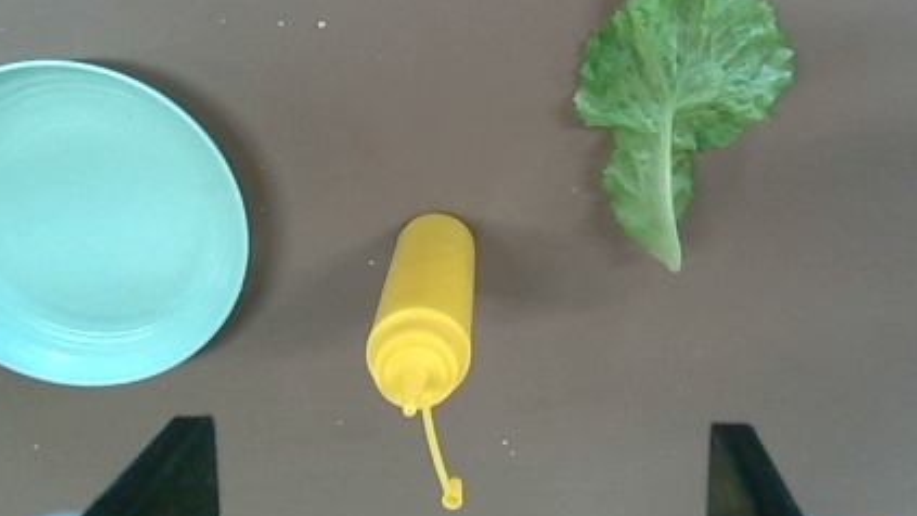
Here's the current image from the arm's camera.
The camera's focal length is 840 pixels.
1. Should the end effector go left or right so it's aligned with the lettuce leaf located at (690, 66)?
Right.
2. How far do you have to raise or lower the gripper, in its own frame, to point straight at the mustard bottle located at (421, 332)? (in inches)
1.9 inches down.
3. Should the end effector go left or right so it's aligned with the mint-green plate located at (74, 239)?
Left.
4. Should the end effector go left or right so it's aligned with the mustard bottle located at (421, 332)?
Left.
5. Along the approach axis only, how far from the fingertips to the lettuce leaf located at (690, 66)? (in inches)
12.5 inches.
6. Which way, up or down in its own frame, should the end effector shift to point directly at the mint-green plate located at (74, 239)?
Down.
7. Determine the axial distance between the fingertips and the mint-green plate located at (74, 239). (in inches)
13.1 inches.
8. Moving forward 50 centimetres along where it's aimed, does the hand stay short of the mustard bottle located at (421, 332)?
Nope.
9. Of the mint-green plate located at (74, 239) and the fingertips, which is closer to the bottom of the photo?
The fingertips.
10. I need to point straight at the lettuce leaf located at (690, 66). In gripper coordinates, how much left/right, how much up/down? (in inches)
4.2 inches right, 2.5 inches up.
